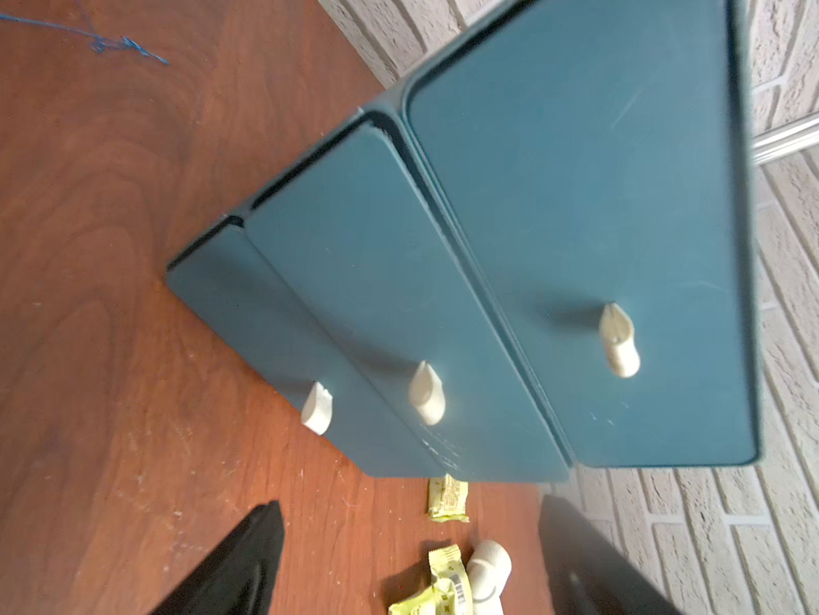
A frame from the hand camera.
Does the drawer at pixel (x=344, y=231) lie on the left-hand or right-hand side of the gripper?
left
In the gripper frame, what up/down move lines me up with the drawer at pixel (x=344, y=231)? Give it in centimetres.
up 5.7 cm
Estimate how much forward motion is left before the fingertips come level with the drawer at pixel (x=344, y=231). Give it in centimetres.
around 5.9 cm
